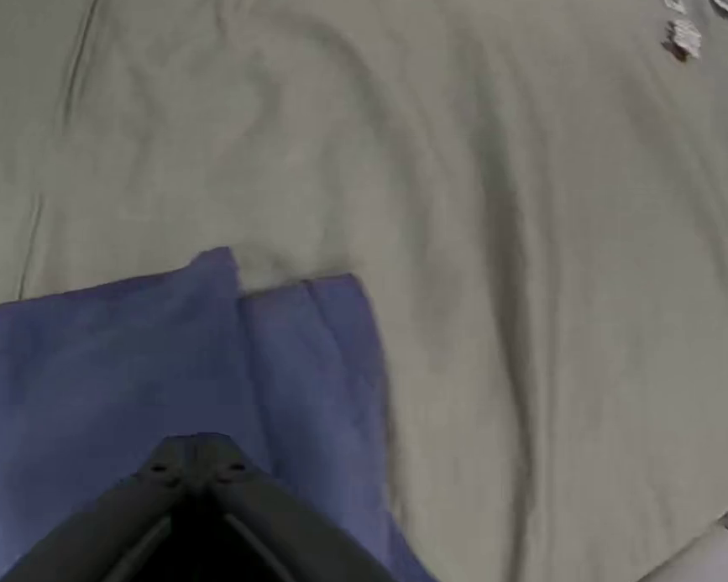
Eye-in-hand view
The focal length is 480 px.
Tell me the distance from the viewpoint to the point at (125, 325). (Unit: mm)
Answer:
185 mm
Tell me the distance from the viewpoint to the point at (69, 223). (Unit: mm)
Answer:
218 mm
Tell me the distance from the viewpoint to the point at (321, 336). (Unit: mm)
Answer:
183 mm
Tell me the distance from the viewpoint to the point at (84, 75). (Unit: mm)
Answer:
270 mm
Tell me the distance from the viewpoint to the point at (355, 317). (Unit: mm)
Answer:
189 mm
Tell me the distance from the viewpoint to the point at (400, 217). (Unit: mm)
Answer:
210 mm
